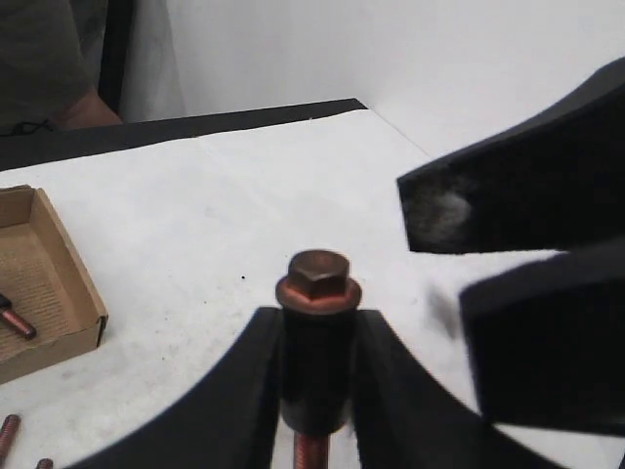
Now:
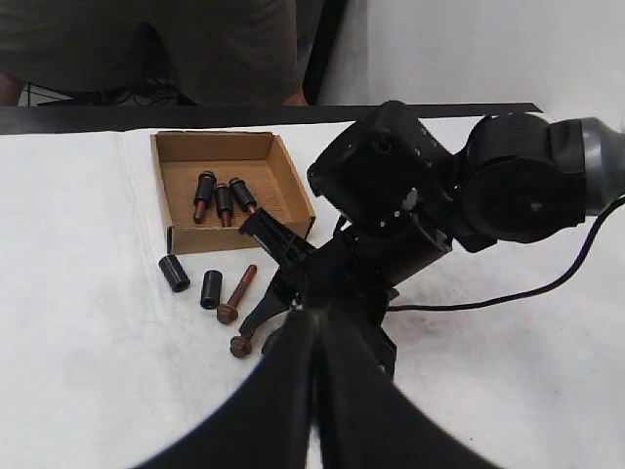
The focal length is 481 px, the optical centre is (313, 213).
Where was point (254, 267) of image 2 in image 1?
[15, 418]
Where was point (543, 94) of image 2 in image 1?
[366, 89]
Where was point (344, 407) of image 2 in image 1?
on the gripper
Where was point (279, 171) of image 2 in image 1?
[49, 241]
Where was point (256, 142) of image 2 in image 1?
[7, 201]
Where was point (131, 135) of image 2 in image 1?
out of view
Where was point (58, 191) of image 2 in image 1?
out of view
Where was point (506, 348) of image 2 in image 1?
hidden
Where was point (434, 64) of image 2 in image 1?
[248, 57]
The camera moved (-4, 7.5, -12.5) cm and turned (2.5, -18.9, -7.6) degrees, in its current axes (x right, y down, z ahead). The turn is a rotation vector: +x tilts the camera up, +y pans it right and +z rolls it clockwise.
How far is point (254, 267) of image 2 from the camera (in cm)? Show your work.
Same point in image 1: (15, 418)
Lens distortion: small
With the camera's turn undone = (15, 418) rotated by (-2.5, 18.9, 7.6) degrees = (178, 386)
Disparity in y = 386 − 267 = 119 px
Pixels from centre = 386 − 213 = 173 px
Depth = (focal length × move down − pixels from centre × move ahead) ÷ disparity = (481 × 7.5 − 173 × (-12.5)) ÷ 119 = (3607.5 − (-2162.5)) ÷ 119 = 5770 ÷ 119 = 48.5 cm
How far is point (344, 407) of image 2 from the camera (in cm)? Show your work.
Same point in image 1: it moves with the camera, so can't triangulate
Estimated depth ≈ 7.5 cm
